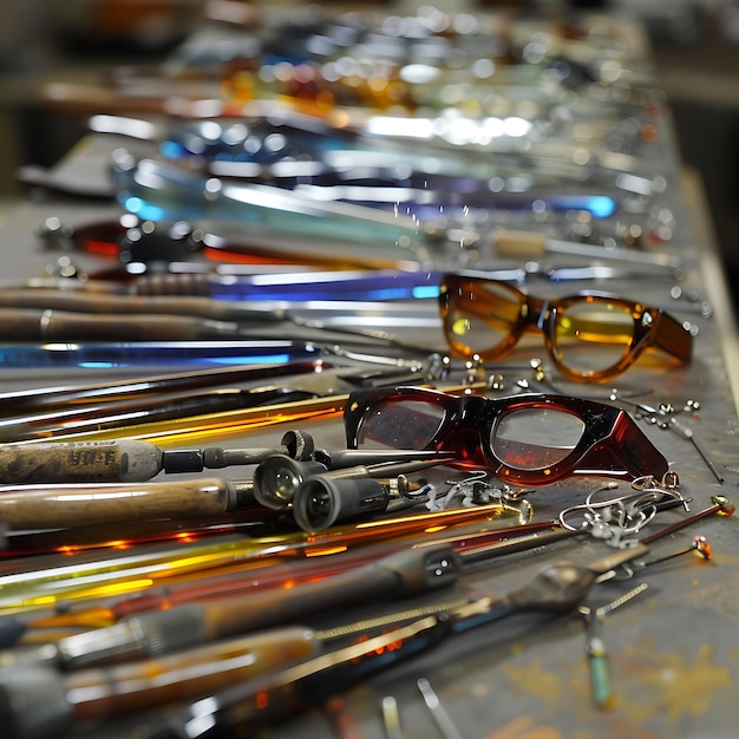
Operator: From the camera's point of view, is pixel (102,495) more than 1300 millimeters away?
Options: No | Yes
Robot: No
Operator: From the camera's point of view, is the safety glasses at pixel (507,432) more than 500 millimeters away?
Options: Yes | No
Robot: Yes
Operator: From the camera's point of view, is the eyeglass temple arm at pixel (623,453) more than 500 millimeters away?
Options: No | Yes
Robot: Yes
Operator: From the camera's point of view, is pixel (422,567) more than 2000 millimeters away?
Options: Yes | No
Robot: No
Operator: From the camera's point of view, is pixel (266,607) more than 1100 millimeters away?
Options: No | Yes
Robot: No
